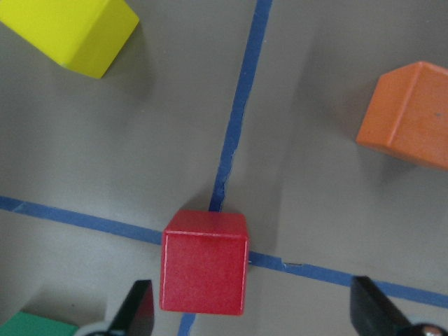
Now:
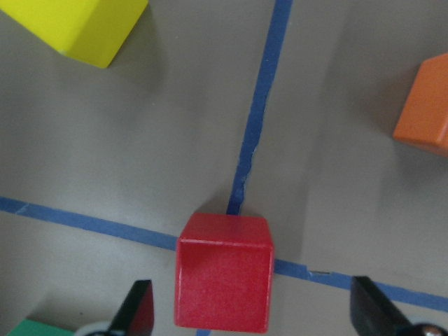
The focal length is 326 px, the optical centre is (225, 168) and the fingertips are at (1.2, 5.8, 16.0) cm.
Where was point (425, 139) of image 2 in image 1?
[380, 143]
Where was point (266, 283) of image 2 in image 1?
[242, 270]
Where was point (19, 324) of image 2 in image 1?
[14, 316]
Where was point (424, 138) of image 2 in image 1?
[379, 141]
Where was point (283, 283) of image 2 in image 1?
[260, 274]
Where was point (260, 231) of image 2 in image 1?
[238, 224]
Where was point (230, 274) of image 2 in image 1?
[210, 262]
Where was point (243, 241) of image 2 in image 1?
[221, 233]
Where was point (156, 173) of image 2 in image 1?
[145, 174]
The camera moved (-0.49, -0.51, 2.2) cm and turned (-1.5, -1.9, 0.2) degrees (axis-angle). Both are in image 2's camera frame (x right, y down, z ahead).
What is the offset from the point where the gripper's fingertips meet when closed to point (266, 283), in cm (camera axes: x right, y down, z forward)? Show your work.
Match in image 1: (242, 270)
Lens distortion: small
Without the rotation = (242, 270) rotated by (1.5, 1.9, -0.2) degrees = (253, 261)
Shift in y = 261 - 283 = -22 px
Pixels from centre = 261 - 168 = 93 px
Depth = (focal length · move down - pixels from centre · move ahead) / shift = (326 · (-0.51) - 93 · 2.2) / (-22) = (-166.26 - 204.6) / (-22) = -370.86 / (-22) = 16.9 cm
Right of the camera = (x - centre x) · depth / focal length = (266 - 225) · 16.9 / 326 = 2.1 cm
Down from the camera = (y - centre y) · depth / focal length = (283 - 168) · 16.9 / 326 = 6.0 cm
From the fingertips = (right, down, depth) - fingertips = (2.1, 6.0, 16.9) - (1.2, 5.8, 16.0) = (0.9, 0.2, 0.9) cm
Between the fingers? maybe
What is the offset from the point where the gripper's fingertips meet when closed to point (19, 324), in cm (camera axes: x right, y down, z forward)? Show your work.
Match in image 1: (14, 316)
Lens distortion: small
Without the rotation = (14, 316) rotated by (1.5, 1.9, -0.2) degrees = (32, 304)
Shift in y = 304 - 324 = -20 px
Pixels from centre = 304 - 168 = 136 px
Depth = (focal length · move down - pixels from centre · move ahead) / shift = (326 · (-0.51) - 136 · 2.2) / (-20) = (-166.26 - 299.2) / (-20) = -465.46 / (-20) = 23.3 cm
Right of the camera ≈ -14.9 cm
Down from the camera ≈ 11.2 cm
From the fingertips = (right, down, depth) - fingertips = (-14.9, 11.2, 23.3) - (1.2, 5.8, 16.0) = (-16.1, 5.4, 7.3) cm
Between the fingers? no
